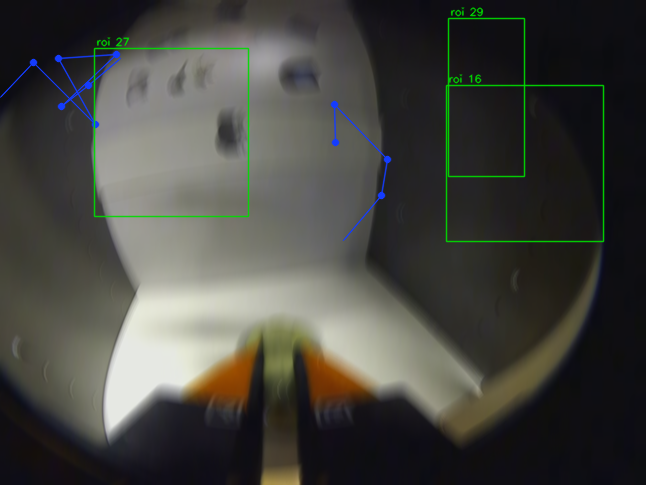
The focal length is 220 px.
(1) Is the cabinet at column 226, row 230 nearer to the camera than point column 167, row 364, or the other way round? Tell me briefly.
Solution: The nearer one is point column 167, row 364.
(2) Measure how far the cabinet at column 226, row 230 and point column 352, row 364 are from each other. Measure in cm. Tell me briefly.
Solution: Looks like 21.6 cm.
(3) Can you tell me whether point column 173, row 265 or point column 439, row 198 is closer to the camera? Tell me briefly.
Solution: Should be point column 439, row 198.
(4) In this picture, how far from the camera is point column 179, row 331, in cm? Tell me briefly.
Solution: Point column 179, row 331 sits about 17.9 cm away.
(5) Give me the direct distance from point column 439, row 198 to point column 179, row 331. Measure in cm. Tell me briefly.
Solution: About 31.8 cm apart.
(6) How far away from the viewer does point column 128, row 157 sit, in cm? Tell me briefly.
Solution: Roughly 14.5 cm from the viewpoint.
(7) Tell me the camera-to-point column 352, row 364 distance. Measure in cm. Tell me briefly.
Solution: I'd say 17.2 cm.
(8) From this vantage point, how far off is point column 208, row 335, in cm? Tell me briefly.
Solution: 18.3 cm.
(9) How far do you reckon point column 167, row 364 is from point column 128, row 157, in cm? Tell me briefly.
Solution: Best guess: 25.6 cm.
